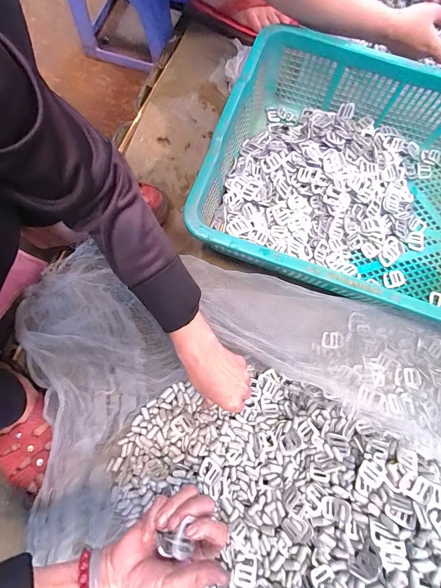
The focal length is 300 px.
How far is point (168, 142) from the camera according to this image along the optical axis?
55.7 centimetres

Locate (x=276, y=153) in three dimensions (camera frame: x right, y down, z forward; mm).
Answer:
(93, -233, 491)

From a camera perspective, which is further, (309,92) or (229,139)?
(309,92)

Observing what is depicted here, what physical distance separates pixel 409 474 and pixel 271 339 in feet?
0.73

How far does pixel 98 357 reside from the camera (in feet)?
1.42

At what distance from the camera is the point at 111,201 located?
284mm

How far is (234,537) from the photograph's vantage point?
1.266 ft

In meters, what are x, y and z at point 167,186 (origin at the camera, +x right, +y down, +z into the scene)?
(-0.095, -0.194, 0.538)

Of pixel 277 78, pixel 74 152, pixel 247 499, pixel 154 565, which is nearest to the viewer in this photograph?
pixel 74 152

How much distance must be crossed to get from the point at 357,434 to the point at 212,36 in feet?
2.56

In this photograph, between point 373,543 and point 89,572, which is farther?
point 373,543

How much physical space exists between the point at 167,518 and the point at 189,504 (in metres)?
0.02

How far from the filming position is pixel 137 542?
0.988ft

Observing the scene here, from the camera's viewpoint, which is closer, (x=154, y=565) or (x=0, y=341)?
(x=154, y=565)

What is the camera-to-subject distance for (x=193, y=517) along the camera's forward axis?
293 mm

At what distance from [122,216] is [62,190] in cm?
5.8

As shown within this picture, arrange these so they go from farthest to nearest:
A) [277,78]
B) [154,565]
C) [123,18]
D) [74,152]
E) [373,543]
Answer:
1. [123,18]
2. [277,78]
3. [373,543]
4. [154,565]
5. [74,152]

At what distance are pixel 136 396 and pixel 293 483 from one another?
24.0 cm

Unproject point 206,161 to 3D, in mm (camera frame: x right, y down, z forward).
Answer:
(-20, -183, 413)

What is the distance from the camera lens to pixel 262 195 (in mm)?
472

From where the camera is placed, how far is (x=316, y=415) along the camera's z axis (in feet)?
1.37

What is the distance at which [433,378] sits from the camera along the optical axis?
42.0 cm

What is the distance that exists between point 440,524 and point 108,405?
1.352 ft
